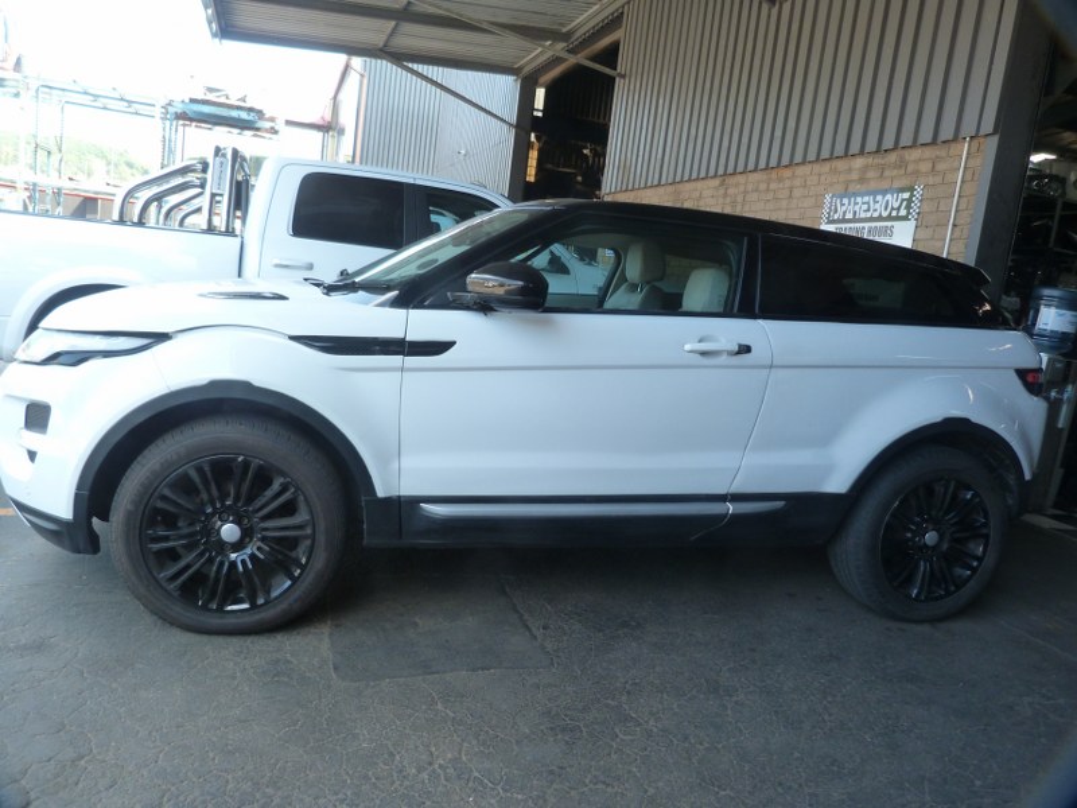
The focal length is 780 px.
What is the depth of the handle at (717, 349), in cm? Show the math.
Edges: (682, 348), (751, 349)
Real span ≈ 24.4 cm
Apparent span = √((751 - 682)² + (349 - 348)²) = 69 px
Distance = focal length · real span / apparent span = 780 · 24.4 / 69 = 275.8 cm
